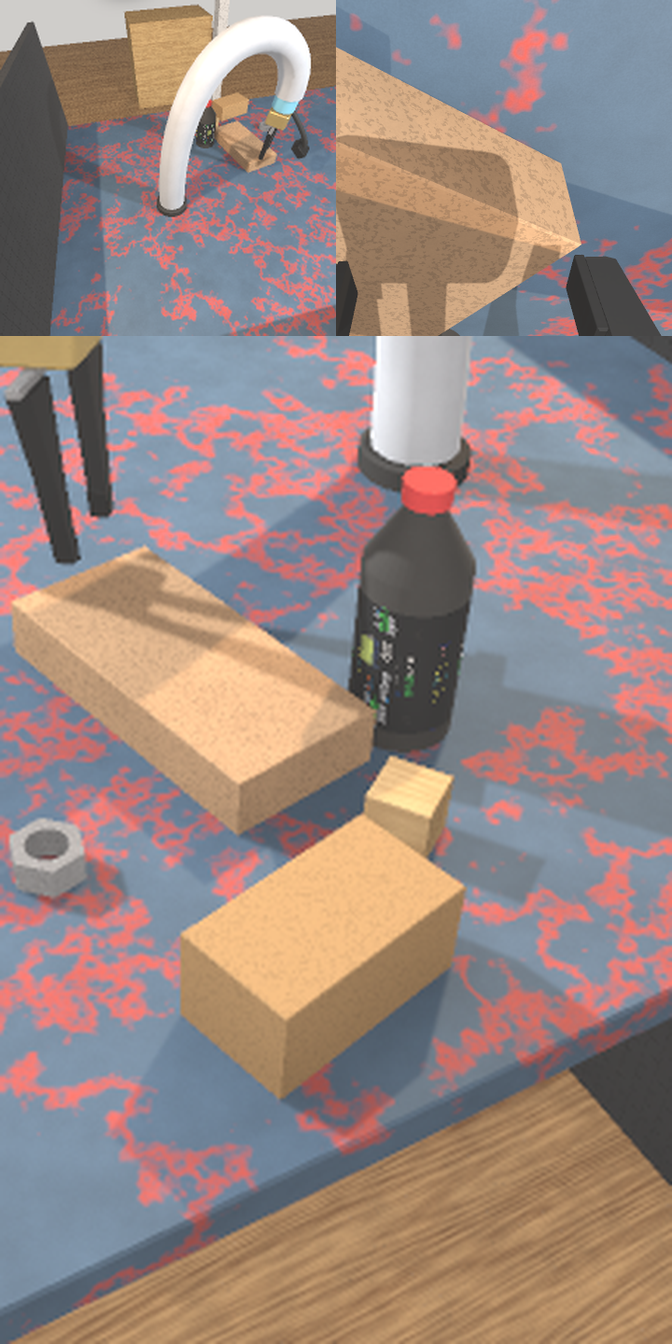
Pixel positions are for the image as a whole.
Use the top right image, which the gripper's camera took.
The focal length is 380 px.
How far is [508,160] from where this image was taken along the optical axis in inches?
5.44

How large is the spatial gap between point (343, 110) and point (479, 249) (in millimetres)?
64

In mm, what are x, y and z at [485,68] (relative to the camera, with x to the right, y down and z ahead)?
(-6, -33, 128)

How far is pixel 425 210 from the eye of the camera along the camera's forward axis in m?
0.12

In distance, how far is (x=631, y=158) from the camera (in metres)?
0.16

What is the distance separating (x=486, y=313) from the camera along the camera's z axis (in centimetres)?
26.6

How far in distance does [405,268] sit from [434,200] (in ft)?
0.14

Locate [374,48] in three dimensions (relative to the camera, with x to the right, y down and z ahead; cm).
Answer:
(-4.1, -3.8, 11.9)

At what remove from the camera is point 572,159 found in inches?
6.39

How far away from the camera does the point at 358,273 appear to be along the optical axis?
140 millimetres

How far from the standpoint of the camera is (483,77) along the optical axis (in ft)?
0.43

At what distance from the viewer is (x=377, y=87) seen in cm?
11.7

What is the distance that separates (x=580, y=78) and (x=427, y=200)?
0.07m
